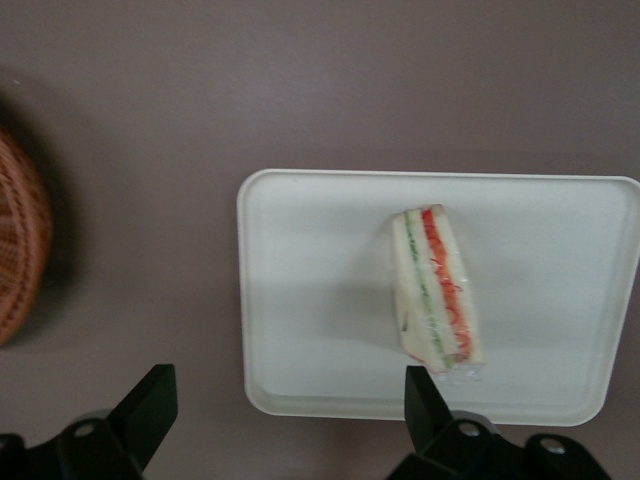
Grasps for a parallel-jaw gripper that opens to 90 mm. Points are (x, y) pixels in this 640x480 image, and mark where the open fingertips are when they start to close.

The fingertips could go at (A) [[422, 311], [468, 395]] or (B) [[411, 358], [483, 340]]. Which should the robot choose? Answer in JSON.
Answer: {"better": "B", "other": "slips"}

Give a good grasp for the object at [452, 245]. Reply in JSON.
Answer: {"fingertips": [[394, 324], [492, 314]]}

